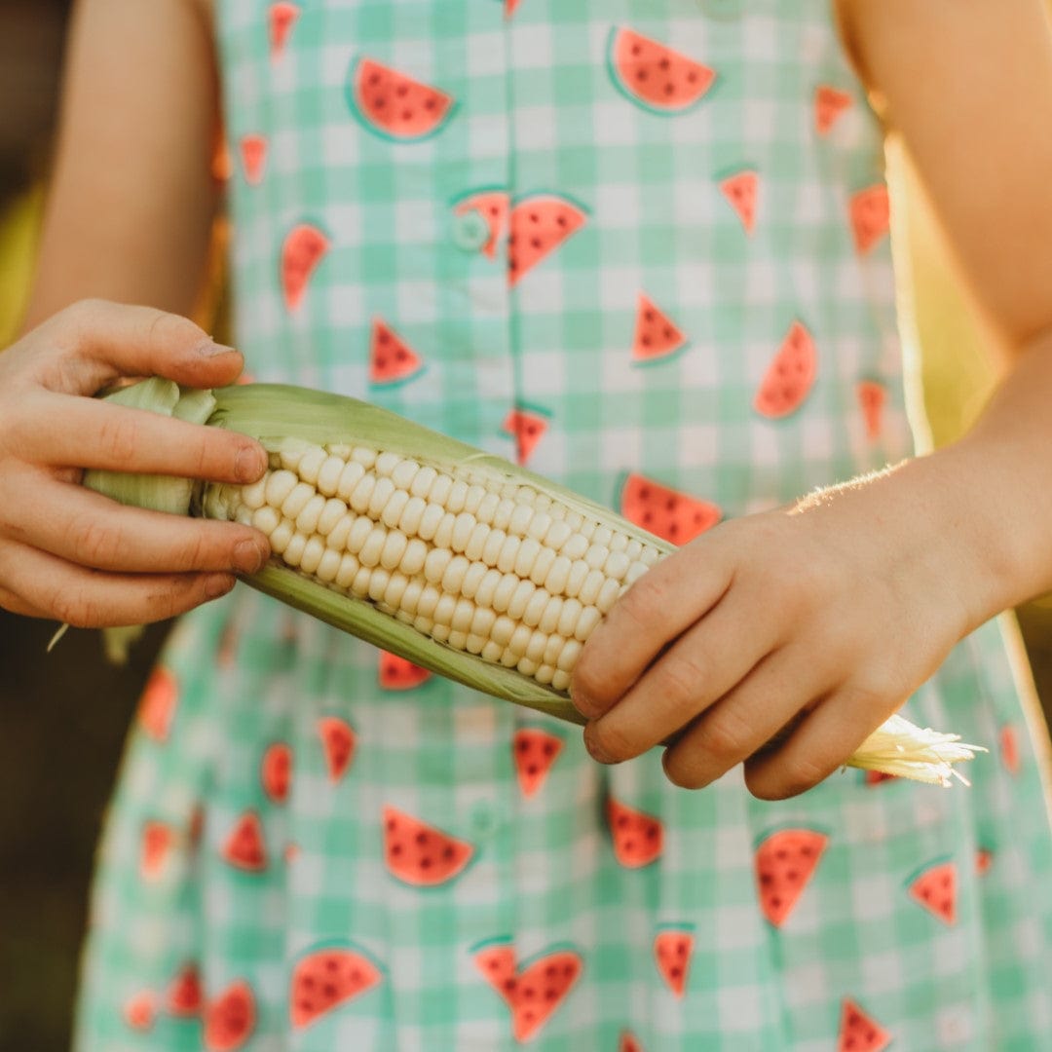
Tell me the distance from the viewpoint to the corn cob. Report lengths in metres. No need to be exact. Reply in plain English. Looks like 0.42 meters.
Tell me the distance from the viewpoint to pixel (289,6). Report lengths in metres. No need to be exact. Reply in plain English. Looks like 0.48 meters.
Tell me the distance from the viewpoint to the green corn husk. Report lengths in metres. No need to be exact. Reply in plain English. Looks like 0.43 meters.
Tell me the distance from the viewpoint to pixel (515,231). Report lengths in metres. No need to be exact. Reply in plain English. Looks like 0.47 meters.
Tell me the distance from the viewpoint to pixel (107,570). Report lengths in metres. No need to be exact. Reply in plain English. Looks like 0.42 meters.
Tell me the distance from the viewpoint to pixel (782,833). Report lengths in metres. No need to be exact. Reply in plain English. Looks like 0.47 meters.
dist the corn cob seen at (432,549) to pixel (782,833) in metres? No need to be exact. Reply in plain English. Estimated: 0.13 meters.
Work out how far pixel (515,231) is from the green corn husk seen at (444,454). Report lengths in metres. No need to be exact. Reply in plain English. It's about 0.07 meters.
